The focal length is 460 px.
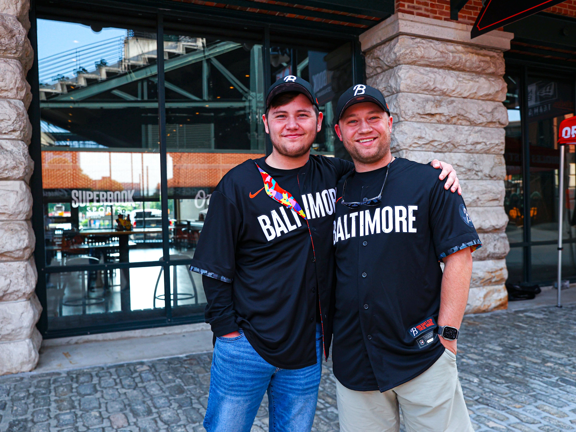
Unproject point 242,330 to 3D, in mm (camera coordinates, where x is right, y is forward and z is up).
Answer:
(-217, 2190, -544)

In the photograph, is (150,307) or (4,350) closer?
(4,350)

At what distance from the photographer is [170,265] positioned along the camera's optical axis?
20.2ft

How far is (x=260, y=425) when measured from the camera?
3456mm

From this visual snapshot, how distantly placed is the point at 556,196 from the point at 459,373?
5695 mm

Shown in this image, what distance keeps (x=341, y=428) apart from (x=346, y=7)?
5.12 metres

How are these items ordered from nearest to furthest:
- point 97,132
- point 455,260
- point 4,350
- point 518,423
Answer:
point 455,260, point 518,423, point 4,350, point 97,132

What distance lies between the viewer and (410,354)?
199 centimetres

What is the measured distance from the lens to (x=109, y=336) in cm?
575

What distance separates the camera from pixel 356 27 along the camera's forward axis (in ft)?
21.4

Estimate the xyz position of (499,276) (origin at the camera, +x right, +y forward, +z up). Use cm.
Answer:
(310, 665, -89)

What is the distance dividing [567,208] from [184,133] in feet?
23.9

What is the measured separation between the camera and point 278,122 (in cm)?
230

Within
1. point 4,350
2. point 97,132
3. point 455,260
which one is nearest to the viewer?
point 455,260

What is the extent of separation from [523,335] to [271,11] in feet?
16.9

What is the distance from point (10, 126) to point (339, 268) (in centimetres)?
401

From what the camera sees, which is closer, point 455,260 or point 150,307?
point 455,260

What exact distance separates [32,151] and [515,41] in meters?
6.96

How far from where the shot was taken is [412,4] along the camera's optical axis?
602 centimetres

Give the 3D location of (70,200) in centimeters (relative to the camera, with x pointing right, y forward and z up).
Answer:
(-271, 581, 20)

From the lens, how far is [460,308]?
6.57ft

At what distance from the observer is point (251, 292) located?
2.20 m

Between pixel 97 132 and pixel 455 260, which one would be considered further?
pixel 97 132
